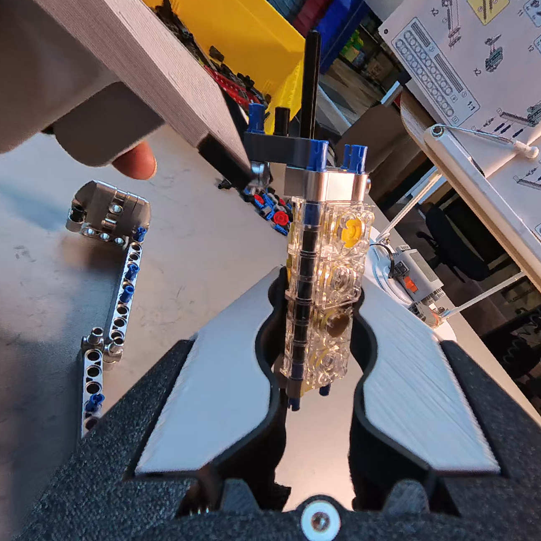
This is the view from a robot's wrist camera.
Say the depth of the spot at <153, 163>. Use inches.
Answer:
7 in
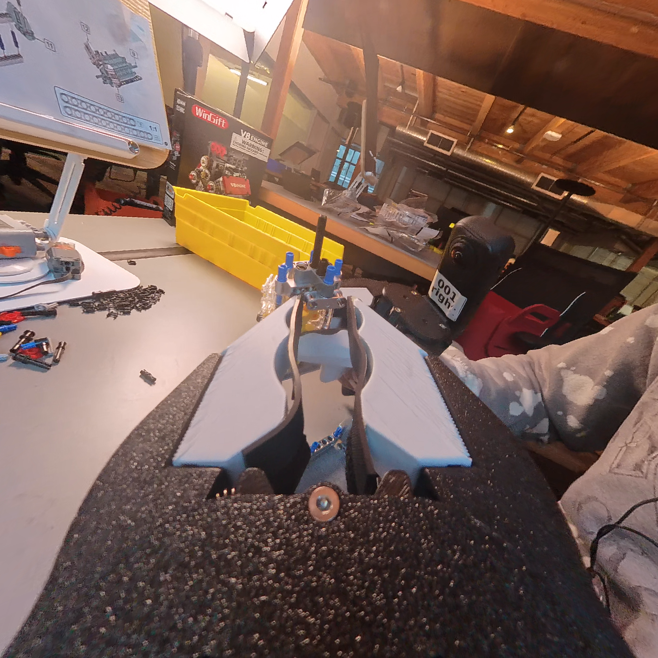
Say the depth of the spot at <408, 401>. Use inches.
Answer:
3 in
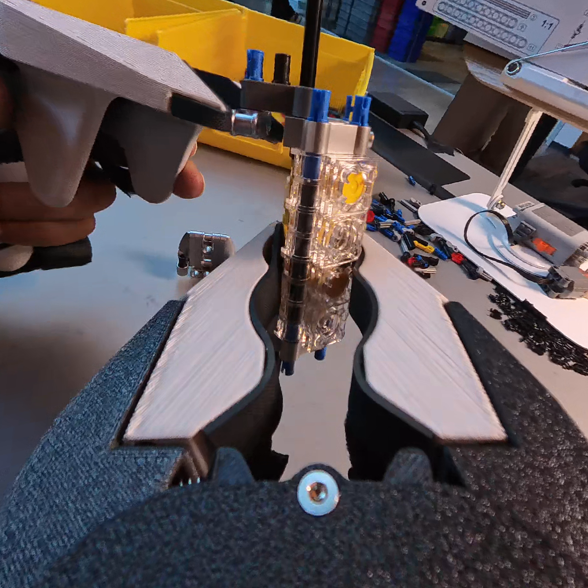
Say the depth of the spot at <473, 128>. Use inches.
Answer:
85 in
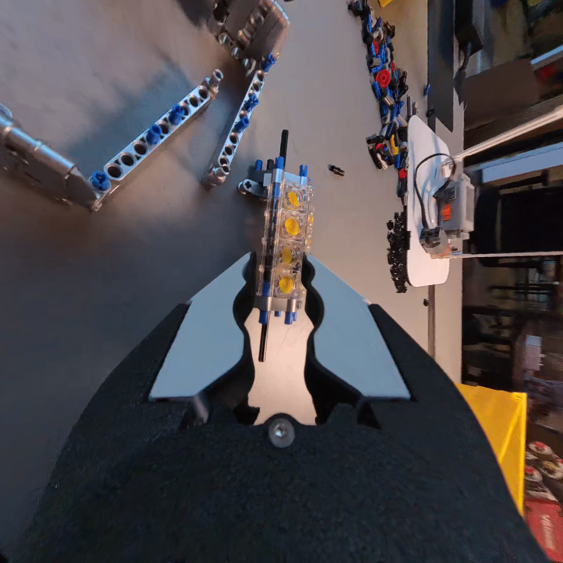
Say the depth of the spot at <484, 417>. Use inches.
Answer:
11 in
